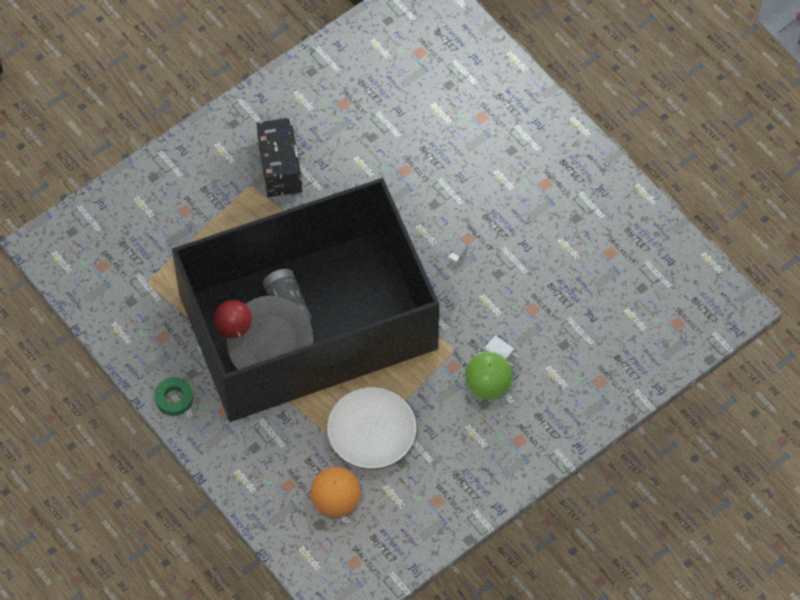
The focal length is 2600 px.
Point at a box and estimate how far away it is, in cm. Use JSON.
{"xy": [279, 157], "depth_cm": 454.9}
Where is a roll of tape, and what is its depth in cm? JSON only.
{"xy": [173, 386], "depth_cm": 440.4}
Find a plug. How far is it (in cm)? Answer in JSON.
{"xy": [458, 251], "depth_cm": 452.5}
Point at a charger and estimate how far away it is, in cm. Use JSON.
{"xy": [500, 348], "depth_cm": 443.4}
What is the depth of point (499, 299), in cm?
449.8
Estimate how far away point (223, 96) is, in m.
4.69
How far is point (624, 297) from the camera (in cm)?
449.9
